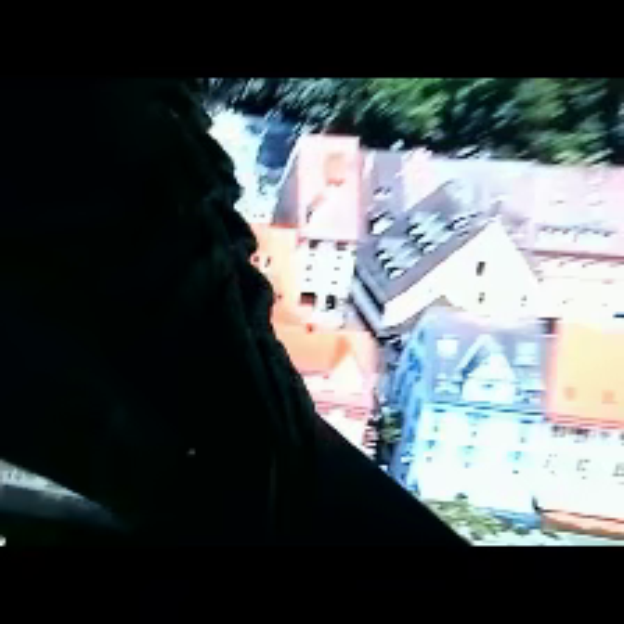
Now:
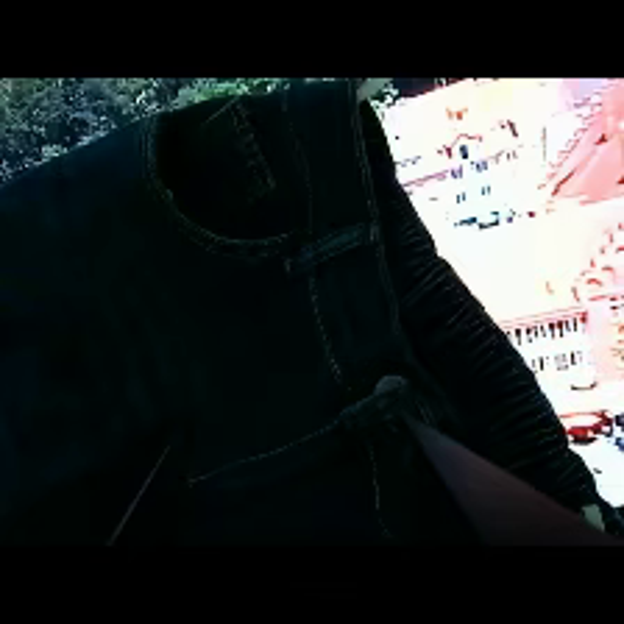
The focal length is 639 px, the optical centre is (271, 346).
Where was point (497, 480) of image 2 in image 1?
on the gripper
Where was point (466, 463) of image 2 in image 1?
on the gripper
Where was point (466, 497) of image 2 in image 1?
on the gripper
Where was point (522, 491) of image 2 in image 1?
on the gripper
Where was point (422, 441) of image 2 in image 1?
on the gripper
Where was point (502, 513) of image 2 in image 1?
on the gripper
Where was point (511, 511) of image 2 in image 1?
on the gripper
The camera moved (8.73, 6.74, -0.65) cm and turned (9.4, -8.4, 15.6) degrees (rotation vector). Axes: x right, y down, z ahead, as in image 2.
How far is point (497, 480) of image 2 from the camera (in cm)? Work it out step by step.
Match in image 1: it moves with the camera, so can't triangulate
Depth by eye ≈ 12.8 cm
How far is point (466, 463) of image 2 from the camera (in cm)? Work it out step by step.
Match in image 1: it moves with the camera, so can't triangulate
Depth by eye ≈ 13.7 cm
